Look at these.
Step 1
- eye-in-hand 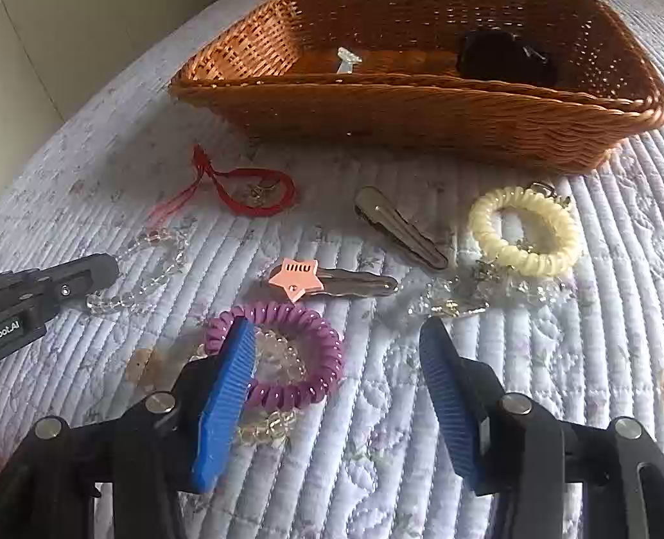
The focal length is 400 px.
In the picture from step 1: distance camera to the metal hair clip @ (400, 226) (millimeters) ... 179
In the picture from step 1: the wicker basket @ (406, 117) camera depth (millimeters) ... 179
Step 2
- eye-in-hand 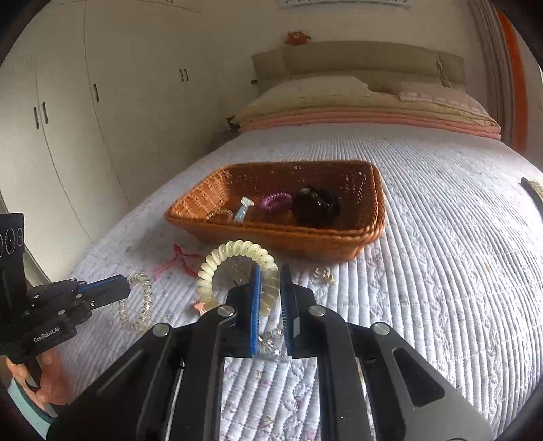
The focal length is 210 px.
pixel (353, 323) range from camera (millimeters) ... 163
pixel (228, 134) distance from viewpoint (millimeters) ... 1746
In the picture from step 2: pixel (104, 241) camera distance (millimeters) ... 381
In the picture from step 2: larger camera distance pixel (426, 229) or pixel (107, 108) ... pixel (107, 108)
